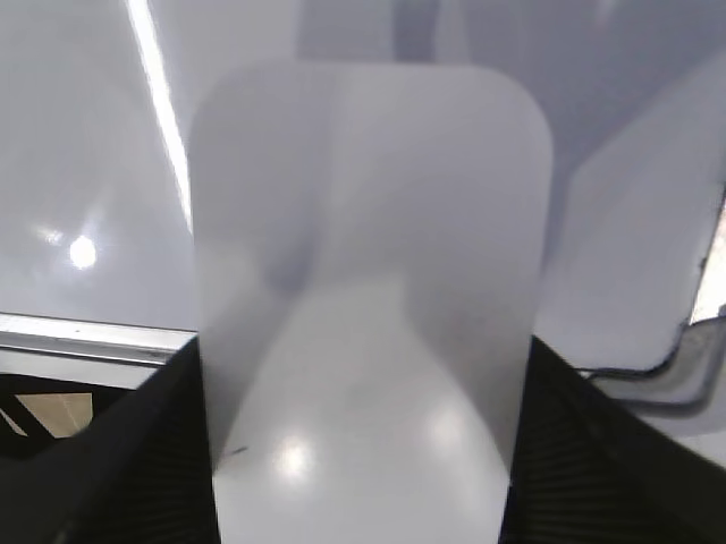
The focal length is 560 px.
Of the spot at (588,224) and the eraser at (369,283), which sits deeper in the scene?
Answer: I'd go with the spot at (588,224).
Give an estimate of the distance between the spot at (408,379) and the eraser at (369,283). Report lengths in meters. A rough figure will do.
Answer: approx 0.02 meters
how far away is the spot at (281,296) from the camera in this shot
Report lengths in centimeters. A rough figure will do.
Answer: 10 centimeters or so.
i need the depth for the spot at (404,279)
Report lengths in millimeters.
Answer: 95 millimeters, roughly.
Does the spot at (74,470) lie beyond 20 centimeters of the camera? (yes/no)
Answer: No
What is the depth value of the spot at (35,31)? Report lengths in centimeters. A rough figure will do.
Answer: The spot at (35,31) sits about 16 centimeters away.
